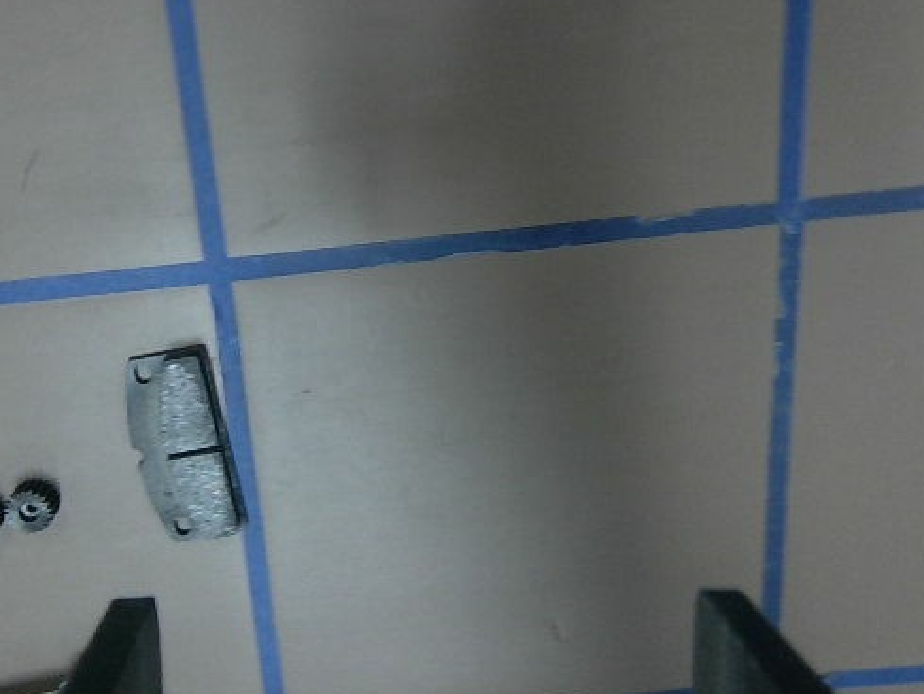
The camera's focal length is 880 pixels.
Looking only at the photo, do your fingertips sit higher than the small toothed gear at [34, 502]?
no

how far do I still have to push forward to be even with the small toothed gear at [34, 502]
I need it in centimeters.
22.1 cm

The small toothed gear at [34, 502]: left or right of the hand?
left

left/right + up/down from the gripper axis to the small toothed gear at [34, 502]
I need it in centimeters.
15.5 cm to the left; 5.8 cm down

